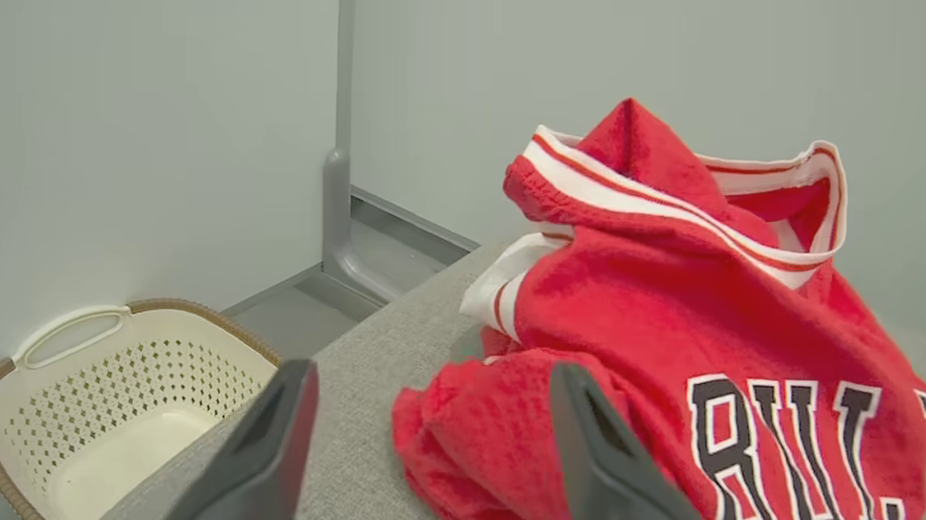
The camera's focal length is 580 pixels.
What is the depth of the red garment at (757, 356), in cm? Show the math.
Physical span: about 17.5 cm
Edges: (462, 310), (924, 383)
Span in the image = sqrt((924 - 462)^2 + (383 - 310)^2) = 468 px
Depth = focal length * physical span / span in the image = 580 * 17.5 / 468 = 21.7 cm
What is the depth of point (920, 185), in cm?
58.5
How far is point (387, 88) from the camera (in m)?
0.902
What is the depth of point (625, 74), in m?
0.703
